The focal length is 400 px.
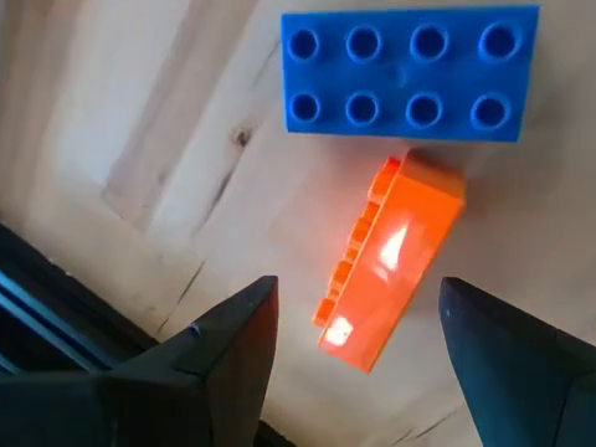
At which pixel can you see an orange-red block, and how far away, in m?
[389,268], 0.118 m

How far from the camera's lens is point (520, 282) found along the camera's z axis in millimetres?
128

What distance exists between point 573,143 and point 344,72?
0.068m

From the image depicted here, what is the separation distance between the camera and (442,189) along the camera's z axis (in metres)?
0.108

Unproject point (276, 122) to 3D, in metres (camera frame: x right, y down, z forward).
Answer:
(-0.007, -0.034, 0.137)

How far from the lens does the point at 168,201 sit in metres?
0.166

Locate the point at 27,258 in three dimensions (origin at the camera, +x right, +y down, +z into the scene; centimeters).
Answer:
(-12.6, 1.7, 19.7)

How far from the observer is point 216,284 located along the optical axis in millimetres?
174

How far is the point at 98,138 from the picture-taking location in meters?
0.166

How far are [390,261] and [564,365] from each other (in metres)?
0.061

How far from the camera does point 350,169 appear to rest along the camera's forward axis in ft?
0.440

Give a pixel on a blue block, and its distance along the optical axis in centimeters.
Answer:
[410, 72], 9.8 centimeters

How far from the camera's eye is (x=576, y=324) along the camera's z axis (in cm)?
12.7

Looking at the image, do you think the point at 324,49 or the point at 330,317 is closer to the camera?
the point at 324,49

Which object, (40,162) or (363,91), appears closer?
(363,91)

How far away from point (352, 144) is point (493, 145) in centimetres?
4.3

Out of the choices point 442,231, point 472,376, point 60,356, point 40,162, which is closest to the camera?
point 472,376

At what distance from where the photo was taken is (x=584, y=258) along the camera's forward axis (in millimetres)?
118

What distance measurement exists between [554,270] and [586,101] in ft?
0.172
